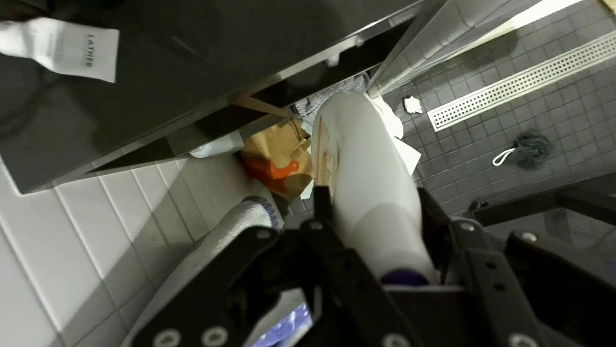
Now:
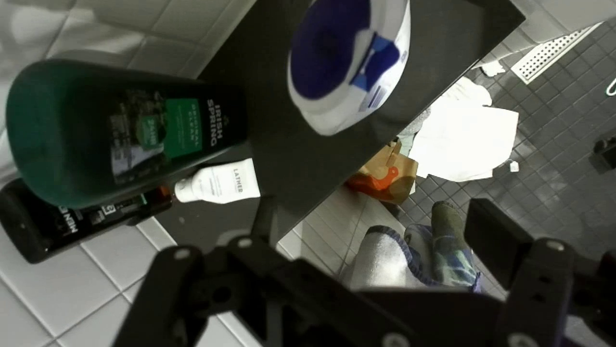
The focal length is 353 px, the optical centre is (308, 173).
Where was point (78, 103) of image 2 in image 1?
out of view
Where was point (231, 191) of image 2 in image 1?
[76, 62]
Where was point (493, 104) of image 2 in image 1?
[403, 138]
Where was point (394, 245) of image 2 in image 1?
[265, 217]
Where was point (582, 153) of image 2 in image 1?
[459, 208]
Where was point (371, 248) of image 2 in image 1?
[238, 212]
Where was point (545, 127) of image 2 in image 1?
[437, 175]
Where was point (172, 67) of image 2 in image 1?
out of view
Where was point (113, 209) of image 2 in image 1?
out of view
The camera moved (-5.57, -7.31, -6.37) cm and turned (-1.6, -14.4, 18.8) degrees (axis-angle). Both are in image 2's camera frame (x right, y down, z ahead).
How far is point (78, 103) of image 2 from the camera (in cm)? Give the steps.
In image 1: out of view, so can't triangulate
Depth by eye ≈ 19.8 cm
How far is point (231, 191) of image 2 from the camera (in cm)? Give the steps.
In image 1: (76, 62)
Lens distortion: small
Corrected for the turn = (76, 62) rotated by (1.6, 14.4, -18.8) degrees = (164, 124)
Disparity in x = 164 − 231 = -67 px
Pixels from centre = 164 − 308 = -144 px
Depth = (focal length × move right − pixels from centre × move ahead) ÷ disparity = (353 × (-5.57) − (-144) × (-6.37)) ÷ (-67) = (-1966.21 − 917.28) ÷ (-67) = -2883.49 ÷ (-67) = 43.0 cm
